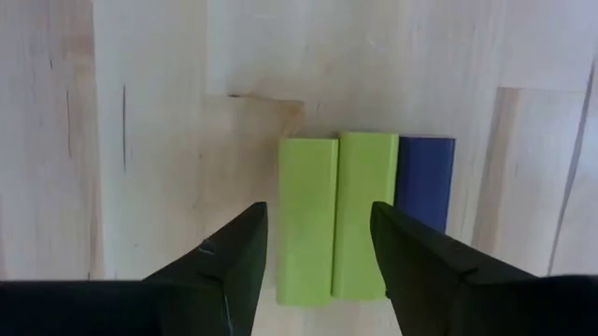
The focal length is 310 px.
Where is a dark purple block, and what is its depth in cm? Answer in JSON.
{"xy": [425, 182], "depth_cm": 13.1}
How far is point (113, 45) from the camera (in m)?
0.13
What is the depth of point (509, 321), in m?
0.05
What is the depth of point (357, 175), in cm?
12.9
